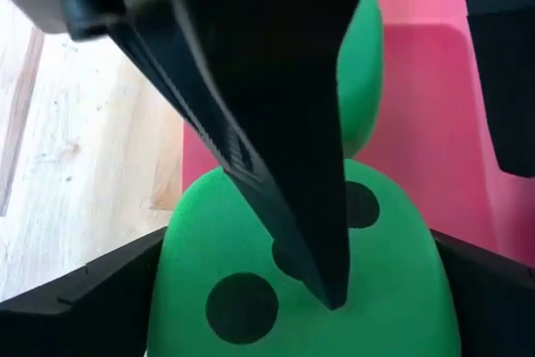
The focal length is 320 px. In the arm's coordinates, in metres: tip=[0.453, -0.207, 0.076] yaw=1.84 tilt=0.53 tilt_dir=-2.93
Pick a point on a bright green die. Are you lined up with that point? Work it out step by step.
Bright green die: at (243, 247)
Spot straight below the gripper: (295, 237)
Error right in the image ~ -0.017 m
Error up in the image ~ -0.002 m
Image right, in the arm's axes = (cos(yaw), sin(yaw)) = (cos(1.84), sin(1.84)) = (-0.266, 0.964)
Image up, in the arm's axes = (-sin(yaw), cos(yaw)) = (-0.964, -0.266)
Move = error right * image right + error up * image up = -0.017 * (-0.266, 0.964) + (-0.002) * (-0.964, -0.266) = (0.006, -0.016) m
Goal = tip + move = (0.453, -0.207) + (0.006, -0.016) = (0.459, -0.223) m
Length of the move = sqrt(0.006**2 + (-0.016)**2) = 0.017 m
Lined up (within 0.02 m)? 0.017 < 0.02, so yes
